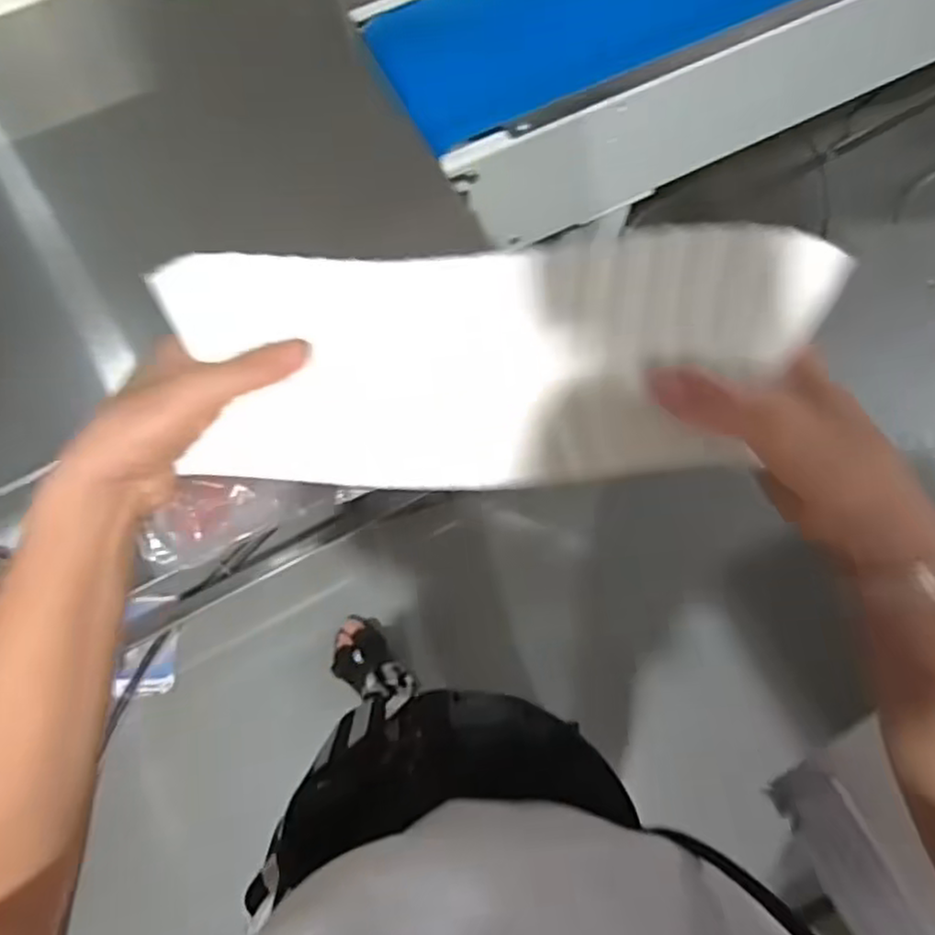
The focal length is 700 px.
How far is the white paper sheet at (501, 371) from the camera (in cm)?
35.3
